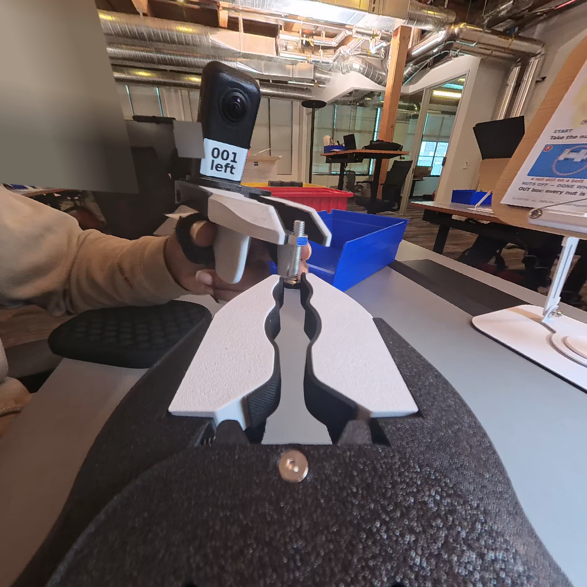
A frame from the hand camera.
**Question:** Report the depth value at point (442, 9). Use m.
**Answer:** About 3.062 m

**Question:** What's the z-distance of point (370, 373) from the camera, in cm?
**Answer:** About 7.3 cm

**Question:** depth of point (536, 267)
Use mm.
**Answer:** About 1402 mm

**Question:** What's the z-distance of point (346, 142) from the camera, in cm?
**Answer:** About 348.7 cm

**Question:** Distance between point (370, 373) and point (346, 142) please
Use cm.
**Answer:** About 410.4 cm

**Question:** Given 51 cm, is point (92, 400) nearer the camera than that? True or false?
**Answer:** True

